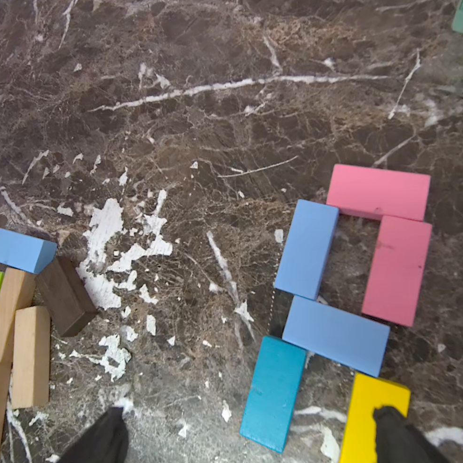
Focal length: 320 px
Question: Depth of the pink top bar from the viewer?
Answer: Approximately 8.2 inches

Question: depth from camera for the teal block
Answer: Approximately 8.0 inches

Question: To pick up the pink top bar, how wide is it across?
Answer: Approximately 1.2 inches

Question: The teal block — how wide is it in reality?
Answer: Approximately 1.2 inches

